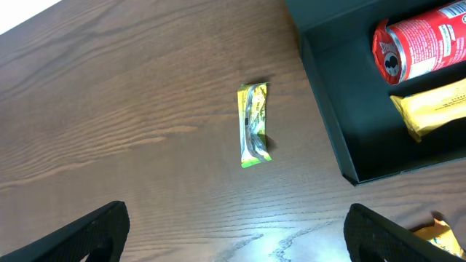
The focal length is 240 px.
the yellow snack packet located at (432, 108) offset from the jaw tips along pointing direction: 18.3 centimetres
the green packet located at (251, 92) offset from the jaw tips along pointing direction: 24.9 centimetres
the box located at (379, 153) offset from the jaw tips along pointing direction: 19.4 centimetres
the box lateral displacement from the fingertips: 19.0 centimetres to the right
required lateral move for the green packet located at (251, 92): right
the yellow snack packet located at (432, 108) left-right offset from the fingertips: 22.8 centimetres to the right
